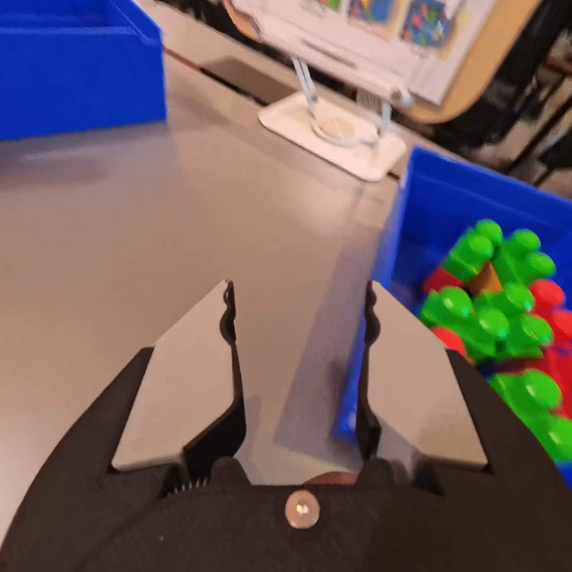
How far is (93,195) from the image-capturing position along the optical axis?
343mm

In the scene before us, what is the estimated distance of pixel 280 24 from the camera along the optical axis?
0.375 metres

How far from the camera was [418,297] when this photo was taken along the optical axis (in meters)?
0.323

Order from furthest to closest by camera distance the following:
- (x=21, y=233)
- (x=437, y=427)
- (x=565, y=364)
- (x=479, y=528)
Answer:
(x=21, y=233) > (x=565, y=364) > (x=437, y=427) > (x=479, y=528)

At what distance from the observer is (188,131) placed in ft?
1.473

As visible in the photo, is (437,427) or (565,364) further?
(565,364)

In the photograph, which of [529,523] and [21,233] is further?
[21,233]

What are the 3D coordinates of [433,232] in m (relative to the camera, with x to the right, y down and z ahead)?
(0.188, -0.066, 0.366)

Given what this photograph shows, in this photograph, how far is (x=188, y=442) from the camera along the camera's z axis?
0.062m

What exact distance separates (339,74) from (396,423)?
40.2 cm

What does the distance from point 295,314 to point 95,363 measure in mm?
172

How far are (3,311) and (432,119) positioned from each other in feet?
1.523

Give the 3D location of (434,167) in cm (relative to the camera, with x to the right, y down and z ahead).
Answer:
(16.3, -12.7, 32.1)

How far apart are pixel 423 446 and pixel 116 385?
7.7cm

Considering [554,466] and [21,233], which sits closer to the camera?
[554,466]

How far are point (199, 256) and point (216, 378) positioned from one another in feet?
0.826

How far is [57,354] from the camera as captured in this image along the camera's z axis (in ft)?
0.771

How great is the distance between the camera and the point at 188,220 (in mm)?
343

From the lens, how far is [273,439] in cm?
21.7

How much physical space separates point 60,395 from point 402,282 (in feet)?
1.096

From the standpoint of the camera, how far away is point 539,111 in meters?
3.040

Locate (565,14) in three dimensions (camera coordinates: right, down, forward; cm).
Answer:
(107.1, -102.5, 114.0)

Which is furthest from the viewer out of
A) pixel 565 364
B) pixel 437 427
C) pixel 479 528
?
pixel 565 364
